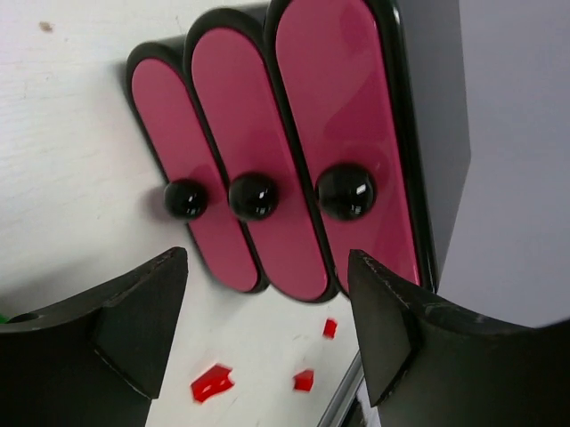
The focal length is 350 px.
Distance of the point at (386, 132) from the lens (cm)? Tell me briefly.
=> The camera sees the point at (386, 132) at a depth of 16.2 centimetres.
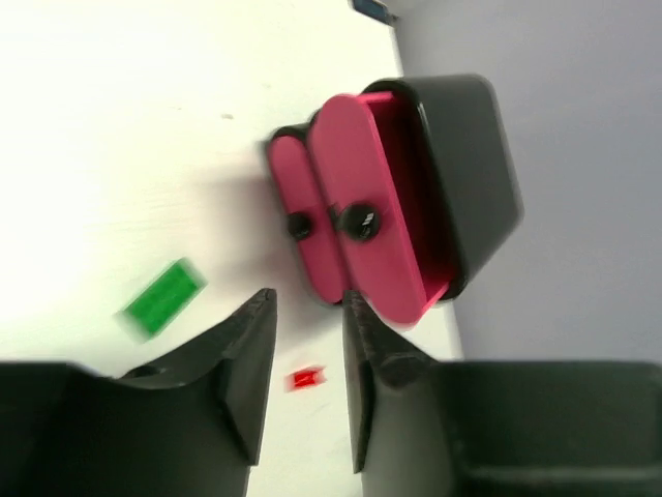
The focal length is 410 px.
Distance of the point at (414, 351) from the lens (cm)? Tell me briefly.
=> The camera sees the point at (414, 351) at a depth of 8.8 centimetres.
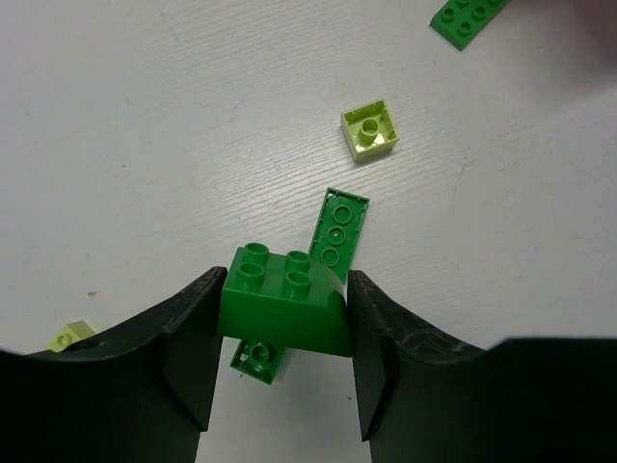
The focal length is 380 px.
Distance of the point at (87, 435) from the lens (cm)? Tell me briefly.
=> The camera sees the point at (87, 435) at a depth of 5.9 centimetres.
